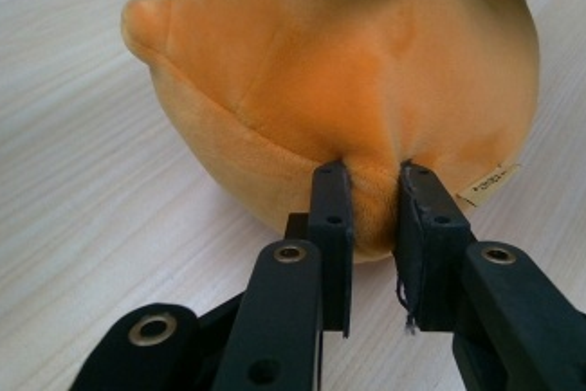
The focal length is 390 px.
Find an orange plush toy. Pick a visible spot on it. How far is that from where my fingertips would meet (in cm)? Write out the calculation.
Where the fingertips would meet: at (370, 200), depth ≈ 11.4 cm
Orange plush toy: at (357, 62), depth ≈ 9.0 cm
Forward = object depth - fingertip depth = 9.0 - 11.4 = -2.4 cm
Right of the fingertips ≈ -0.5 cm
Down from the fingertips ≈ -3.3 cm
Straight-line distance = √(forward² + right² + down²) = √((-2.4)² + (-0.5)² + (-3.3)²) = 4.1 cm
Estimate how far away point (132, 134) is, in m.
0.201
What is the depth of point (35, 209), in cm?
17.1
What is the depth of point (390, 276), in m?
0.159
